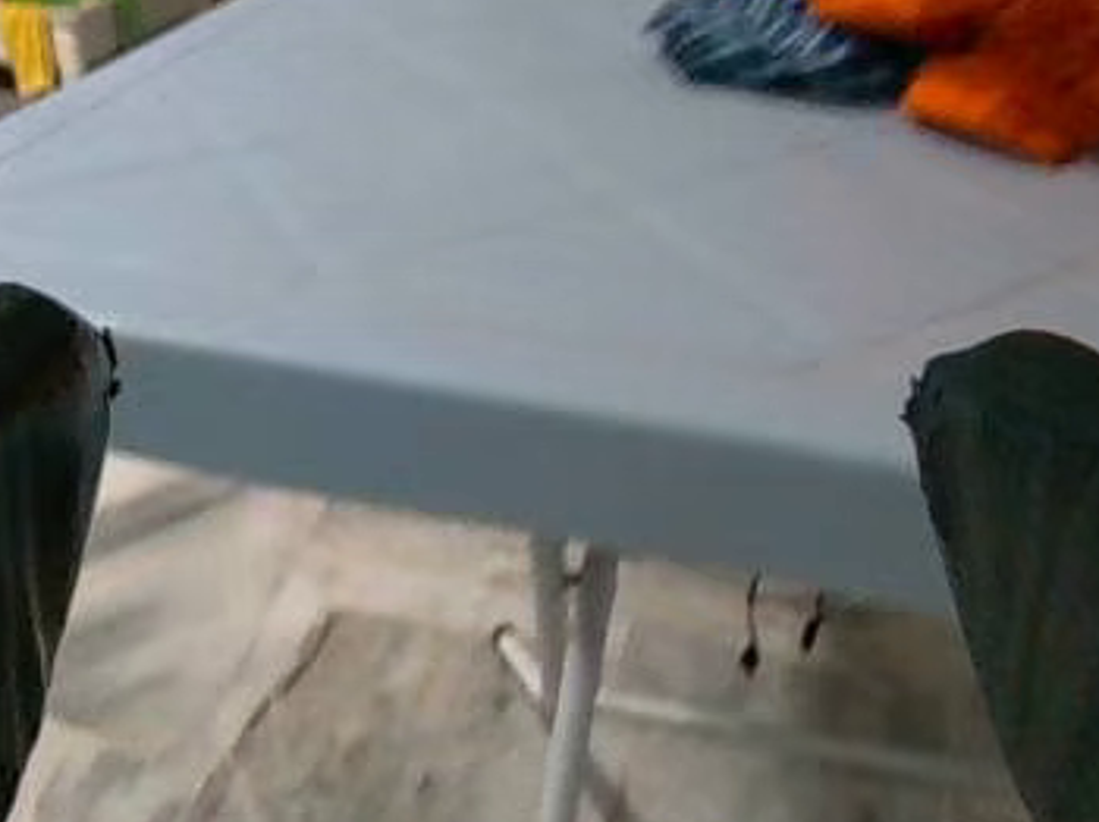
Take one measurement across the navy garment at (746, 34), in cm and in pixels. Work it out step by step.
Physical size ≈ 10.6 cm
Edge pixels: (652, 20), (918, 62)
Size in pixels = √((918 − 652)² + (62 − 20)²) = 269 px
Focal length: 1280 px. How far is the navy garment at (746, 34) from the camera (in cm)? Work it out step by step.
Depth = focal length × physical size ÷ size in pixels = 1280 × 10.6 ÷ 269 = 50.4 cm
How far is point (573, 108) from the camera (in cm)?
45.9
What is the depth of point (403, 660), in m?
1.287
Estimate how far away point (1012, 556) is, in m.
0.087
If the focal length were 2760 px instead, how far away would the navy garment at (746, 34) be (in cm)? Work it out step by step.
Depth = focal length × physical size ÷ size in pixels = 2760 × 10.6 ÷ 269 = 108.8 cm
